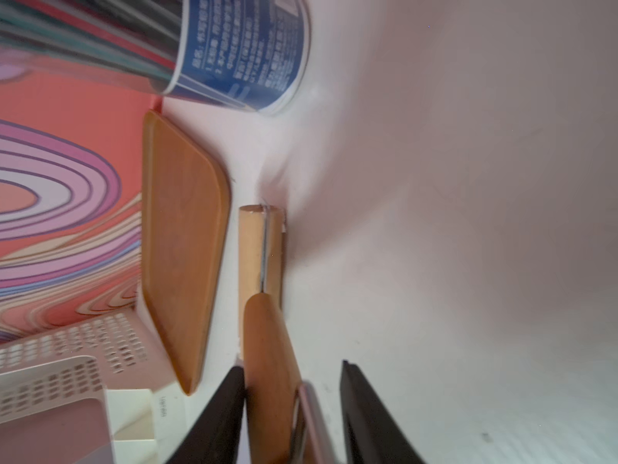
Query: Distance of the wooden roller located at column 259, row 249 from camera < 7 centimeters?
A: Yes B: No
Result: B
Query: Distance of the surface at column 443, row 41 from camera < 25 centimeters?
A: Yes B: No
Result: A
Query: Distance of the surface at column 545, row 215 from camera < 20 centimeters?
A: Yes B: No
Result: A
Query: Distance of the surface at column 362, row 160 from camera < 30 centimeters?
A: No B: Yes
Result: B
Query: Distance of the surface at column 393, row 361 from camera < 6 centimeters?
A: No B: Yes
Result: A
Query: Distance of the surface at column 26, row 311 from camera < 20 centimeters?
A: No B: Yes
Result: A
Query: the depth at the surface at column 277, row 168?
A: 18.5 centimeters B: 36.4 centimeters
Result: A
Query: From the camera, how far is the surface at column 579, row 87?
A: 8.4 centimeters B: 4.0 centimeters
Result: A
